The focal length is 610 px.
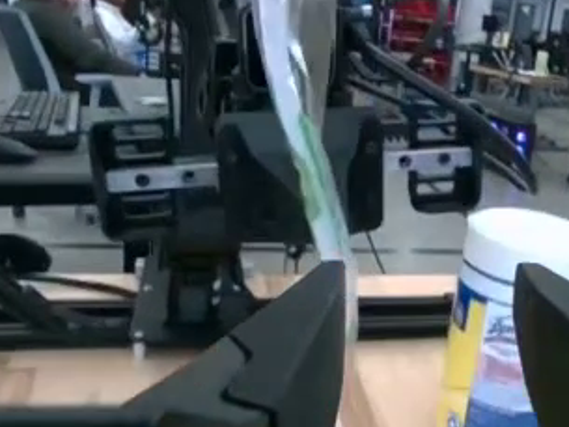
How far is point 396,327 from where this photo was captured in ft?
2.38

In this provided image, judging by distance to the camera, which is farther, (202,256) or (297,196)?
(202,256)

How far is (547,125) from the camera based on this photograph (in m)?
5.60

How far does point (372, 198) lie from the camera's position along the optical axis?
0.909ft

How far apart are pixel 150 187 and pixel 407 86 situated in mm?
132

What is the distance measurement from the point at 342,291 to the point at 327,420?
0.02 m

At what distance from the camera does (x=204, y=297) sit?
68.1 centimetres

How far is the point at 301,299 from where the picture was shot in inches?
3.53

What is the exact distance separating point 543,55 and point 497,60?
437 mm

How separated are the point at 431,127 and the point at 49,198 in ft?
2.84

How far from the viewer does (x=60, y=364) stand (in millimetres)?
645

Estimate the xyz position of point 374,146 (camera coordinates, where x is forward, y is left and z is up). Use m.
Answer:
(0.272, -0.041, 0.030)

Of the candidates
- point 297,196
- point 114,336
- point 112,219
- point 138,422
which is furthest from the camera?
point 114,336

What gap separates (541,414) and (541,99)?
6.22m

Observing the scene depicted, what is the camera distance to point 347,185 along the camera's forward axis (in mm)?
269

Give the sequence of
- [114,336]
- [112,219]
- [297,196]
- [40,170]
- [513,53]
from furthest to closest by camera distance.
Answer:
[513,53]
[40,170]
[114,336]
[112,219]
[297,196]

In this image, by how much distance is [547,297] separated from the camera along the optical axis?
8.4 centimetres

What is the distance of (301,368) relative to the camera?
0.07 metres

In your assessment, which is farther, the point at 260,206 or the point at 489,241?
the point at 489,241

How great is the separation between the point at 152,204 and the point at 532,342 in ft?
0.77

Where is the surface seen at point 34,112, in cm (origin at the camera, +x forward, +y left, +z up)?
(127.4, 48.8, 20.2)

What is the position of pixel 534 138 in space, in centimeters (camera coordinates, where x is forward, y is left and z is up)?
(521.3, -225.8, 67.2)

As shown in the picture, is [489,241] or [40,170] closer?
[489,241]
